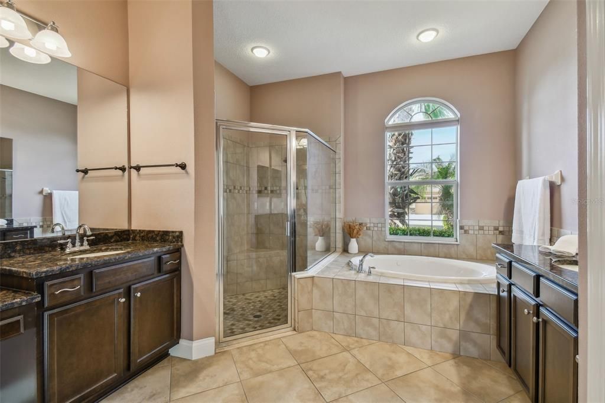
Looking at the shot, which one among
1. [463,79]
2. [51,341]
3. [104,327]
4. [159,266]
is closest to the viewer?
[51,341]

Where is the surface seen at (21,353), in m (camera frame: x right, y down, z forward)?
(-1.28, 0.69, 1.25)

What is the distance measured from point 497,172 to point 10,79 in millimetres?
4267

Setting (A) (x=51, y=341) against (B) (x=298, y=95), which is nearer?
(A) (x=51, y=341)

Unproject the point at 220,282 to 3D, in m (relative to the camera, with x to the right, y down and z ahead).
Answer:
(-0.69, 0.68, 2.30)

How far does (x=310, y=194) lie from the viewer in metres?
3.03

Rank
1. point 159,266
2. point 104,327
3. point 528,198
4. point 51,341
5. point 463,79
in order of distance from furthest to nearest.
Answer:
point 463,79, point 528,198, point 159,266, point 104,327, point 51,341

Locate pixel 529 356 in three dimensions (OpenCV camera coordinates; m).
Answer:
(1.22, 0.83, 1.46)

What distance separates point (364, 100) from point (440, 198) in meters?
1.61

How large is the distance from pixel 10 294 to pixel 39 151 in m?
0.96

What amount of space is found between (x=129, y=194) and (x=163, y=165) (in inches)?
17.0

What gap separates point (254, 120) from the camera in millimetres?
3969

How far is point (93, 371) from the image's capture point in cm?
152

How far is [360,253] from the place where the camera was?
354 centimetres

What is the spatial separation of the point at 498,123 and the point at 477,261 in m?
1.60

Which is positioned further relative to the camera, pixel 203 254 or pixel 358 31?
pixel 358 31

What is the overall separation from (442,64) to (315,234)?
8.44ft

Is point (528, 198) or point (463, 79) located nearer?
point (528, 198)

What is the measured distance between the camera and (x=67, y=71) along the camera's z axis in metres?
1.89

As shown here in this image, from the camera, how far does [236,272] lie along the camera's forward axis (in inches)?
106

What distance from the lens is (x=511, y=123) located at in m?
3.09

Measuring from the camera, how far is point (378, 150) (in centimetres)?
360

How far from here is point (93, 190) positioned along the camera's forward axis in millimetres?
2074
